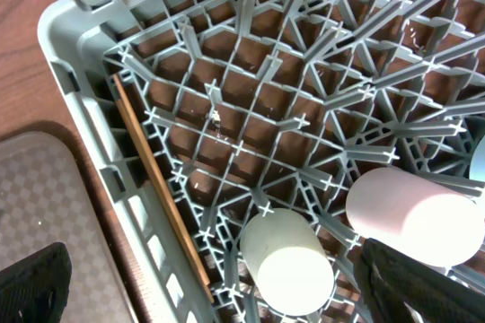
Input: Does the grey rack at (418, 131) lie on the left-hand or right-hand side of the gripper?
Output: Right
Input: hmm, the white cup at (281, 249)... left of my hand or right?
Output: Right
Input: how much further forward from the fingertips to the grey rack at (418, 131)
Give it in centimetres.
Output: 18.7 centimetres
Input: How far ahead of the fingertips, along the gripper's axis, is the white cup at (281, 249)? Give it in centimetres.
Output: 10.1 centimetres
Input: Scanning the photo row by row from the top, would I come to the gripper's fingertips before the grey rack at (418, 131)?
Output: No
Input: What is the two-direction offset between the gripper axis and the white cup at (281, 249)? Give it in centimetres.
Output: Right 5.5 centimetres, down 8.3 centimetres
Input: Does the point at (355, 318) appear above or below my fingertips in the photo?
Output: Below
